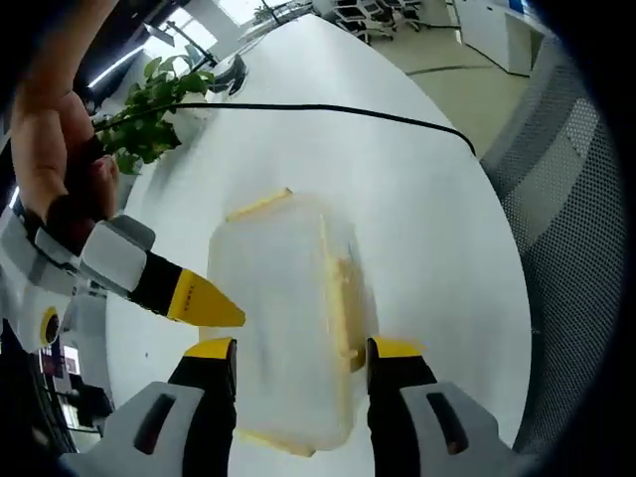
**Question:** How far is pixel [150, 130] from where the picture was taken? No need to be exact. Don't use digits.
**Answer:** Thirty-six centimetres

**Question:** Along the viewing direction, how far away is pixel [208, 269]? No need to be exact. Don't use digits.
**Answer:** Twenty-seven centimetres

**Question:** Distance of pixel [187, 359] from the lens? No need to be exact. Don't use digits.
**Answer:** Six centimetres

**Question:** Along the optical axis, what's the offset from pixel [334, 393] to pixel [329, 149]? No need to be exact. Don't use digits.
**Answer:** Nine centimetres

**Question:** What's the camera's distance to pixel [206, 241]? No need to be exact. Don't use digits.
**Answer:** Twenty-nine centimetres

